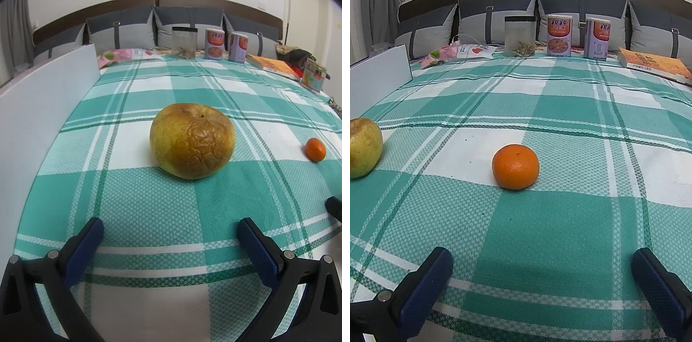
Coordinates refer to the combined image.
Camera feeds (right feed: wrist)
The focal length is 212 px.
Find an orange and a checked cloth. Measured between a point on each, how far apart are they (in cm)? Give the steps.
Orange: pixel (516, 166), depth: about 13.3 cm
Checked cloth: pixel (606, 221), depth: about 12.7 cm
Difference in the image plane: about 6.6 cm
Depth difference = 13.3 - 12.7 = 0.6 cm
Distance = sqrt(difference in the image plane^2 + depth difference^2) = sqrt(6.6^2 + 0.6^2) = 6.6 cm
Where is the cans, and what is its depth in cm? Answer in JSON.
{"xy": [560, 36], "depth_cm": 42.2}
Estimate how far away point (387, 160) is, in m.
0.172
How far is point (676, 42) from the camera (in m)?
0.875
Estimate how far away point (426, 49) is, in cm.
109.6
